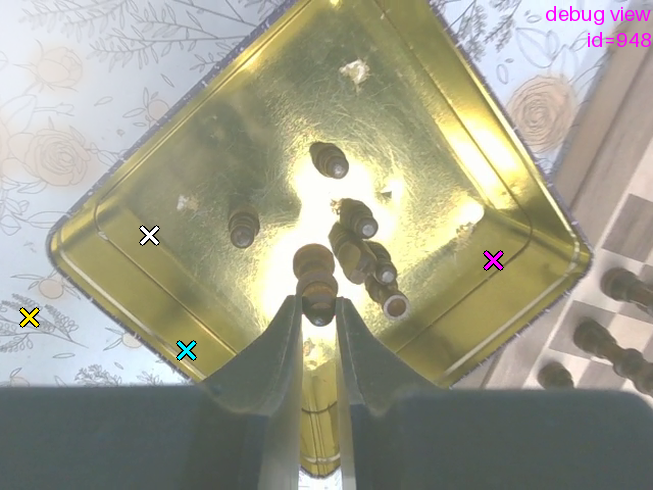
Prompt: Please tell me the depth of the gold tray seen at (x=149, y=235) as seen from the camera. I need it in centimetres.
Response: 21.6 cm

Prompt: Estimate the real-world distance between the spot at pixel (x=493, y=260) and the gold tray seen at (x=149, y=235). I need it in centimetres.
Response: 18.3 cm

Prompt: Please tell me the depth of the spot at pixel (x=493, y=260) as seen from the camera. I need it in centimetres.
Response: 24.4 cm

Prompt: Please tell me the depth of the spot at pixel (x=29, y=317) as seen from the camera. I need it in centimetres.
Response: 22.3 cm

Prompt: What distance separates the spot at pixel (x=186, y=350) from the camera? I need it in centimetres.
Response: 19.9 cm

